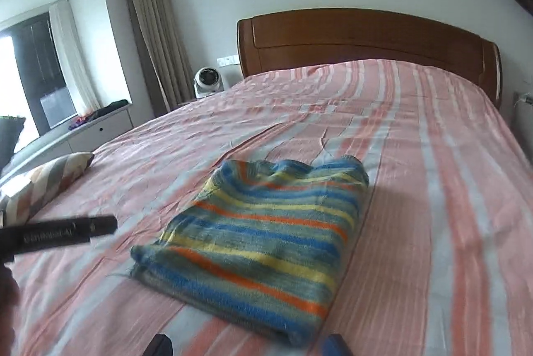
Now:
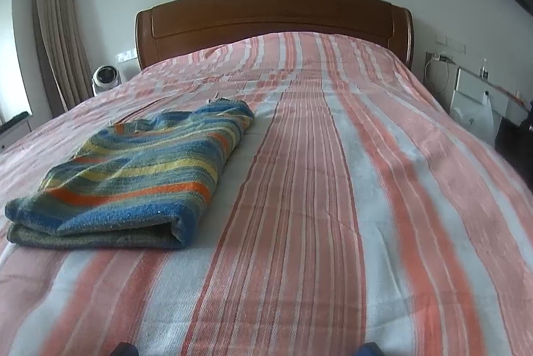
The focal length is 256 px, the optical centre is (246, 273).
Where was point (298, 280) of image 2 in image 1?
[381, 332]
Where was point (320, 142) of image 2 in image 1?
[414, 211]
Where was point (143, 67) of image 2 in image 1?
[246, 75]
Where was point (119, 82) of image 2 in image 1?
[221, 86]
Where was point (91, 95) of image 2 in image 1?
[193, 95]
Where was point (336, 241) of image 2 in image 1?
[410, 308]
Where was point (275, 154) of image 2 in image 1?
[379, 221]
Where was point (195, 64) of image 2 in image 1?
[298, 81]
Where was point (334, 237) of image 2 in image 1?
[410, 304]
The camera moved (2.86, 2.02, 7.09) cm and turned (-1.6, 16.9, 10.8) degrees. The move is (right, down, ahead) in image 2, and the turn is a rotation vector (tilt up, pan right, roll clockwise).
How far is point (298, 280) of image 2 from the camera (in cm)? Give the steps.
In image 1: (381, 332)
Lens distortion: too large to triangulate
Depth ≈ 11.9 cm
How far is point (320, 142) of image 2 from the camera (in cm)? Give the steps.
In image 1: (414, 211)
Lens distortion: too large to triangulate
Depth ≈ 22.9 cm
